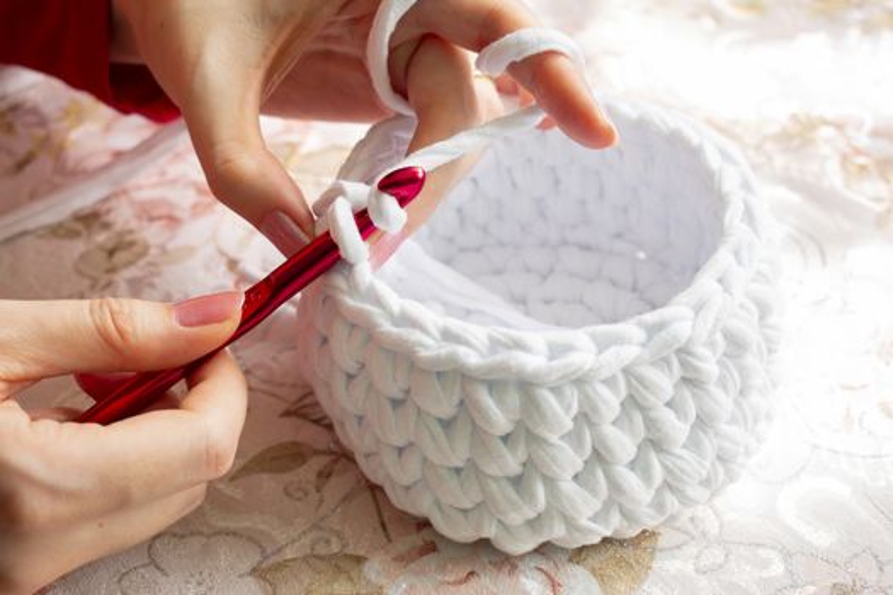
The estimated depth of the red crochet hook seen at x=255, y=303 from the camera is 15 in.
